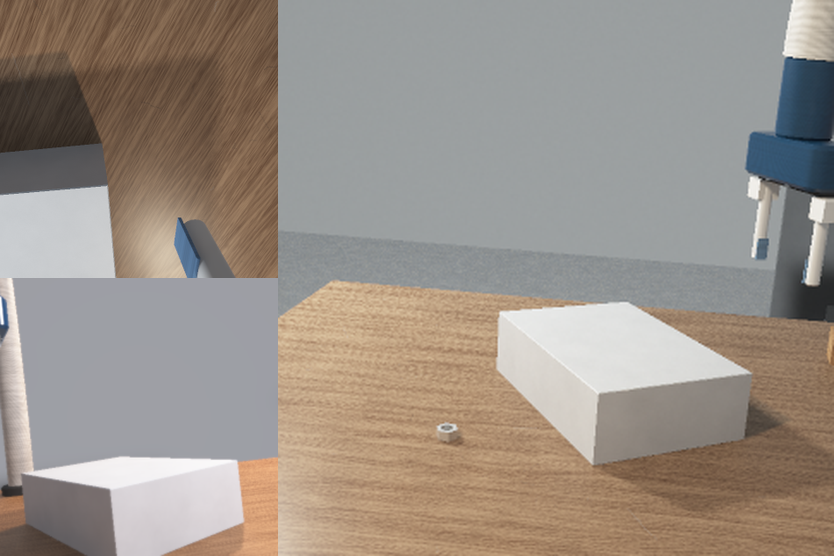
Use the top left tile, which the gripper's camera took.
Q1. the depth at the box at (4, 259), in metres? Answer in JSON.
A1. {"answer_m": 0.265}

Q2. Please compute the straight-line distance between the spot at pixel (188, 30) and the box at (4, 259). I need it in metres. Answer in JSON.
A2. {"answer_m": 0.233}

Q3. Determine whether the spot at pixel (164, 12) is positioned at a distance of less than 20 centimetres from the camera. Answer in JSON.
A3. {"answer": false}

